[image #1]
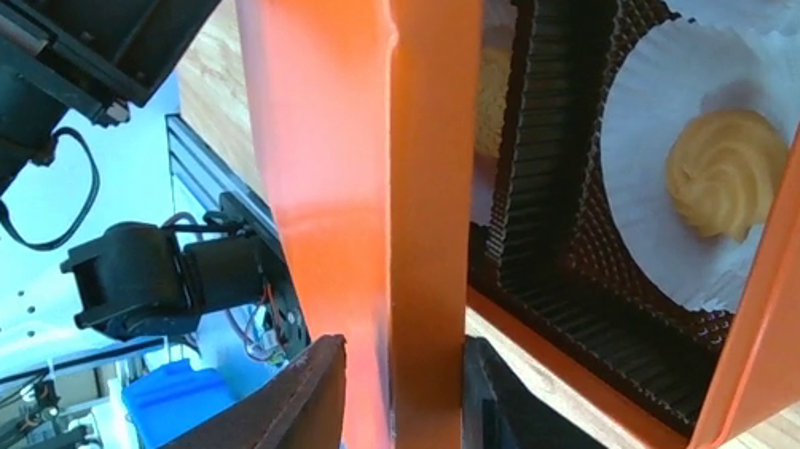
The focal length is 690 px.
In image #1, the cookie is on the right.
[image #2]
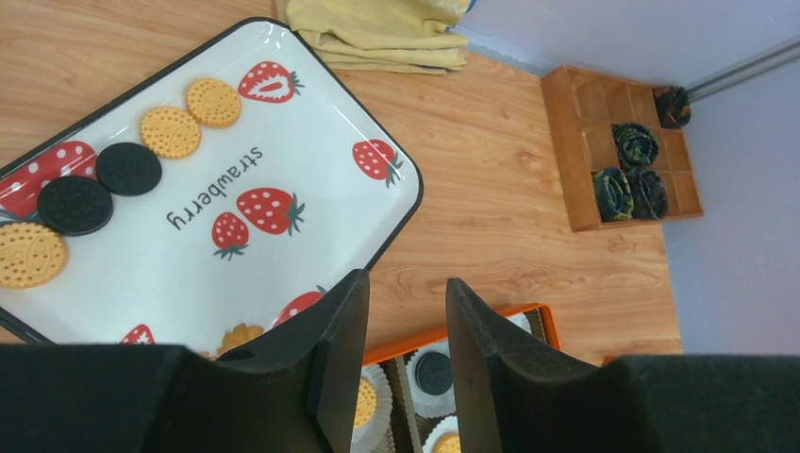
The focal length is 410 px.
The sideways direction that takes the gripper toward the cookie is left.
